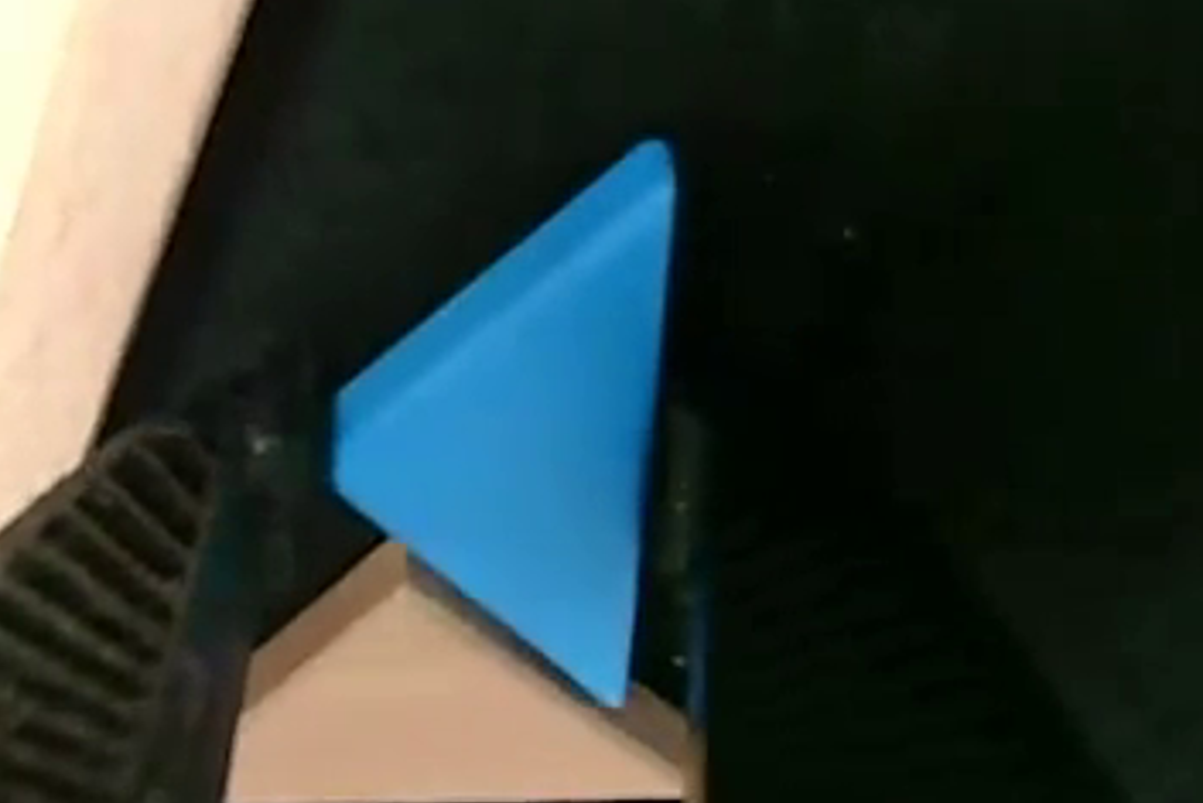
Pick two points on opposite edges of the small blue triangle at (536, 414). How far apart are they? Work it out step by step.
True span ~ 2.4 cm
Edges: (337, 396), (654, 425)
Apparent span = sqrt((654 - 337)**2 + (425 - 396)**2) = 318 px
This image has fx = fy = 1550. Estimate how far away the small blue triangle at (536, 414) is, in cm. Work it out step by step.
Distance = focal length * true span / apparent span = 1550 * 2.4 / 318 = 11.7 cm
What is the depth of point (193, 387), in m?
0.119
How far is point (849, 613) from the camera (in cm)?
9.8
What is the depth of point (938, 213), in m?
0.110
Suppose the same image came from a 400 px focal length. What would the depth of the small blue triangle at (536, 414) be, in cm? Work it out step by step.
Distance = focal length * true span / apparent span = 400 * 2.4 / 318 = 3.0 cm
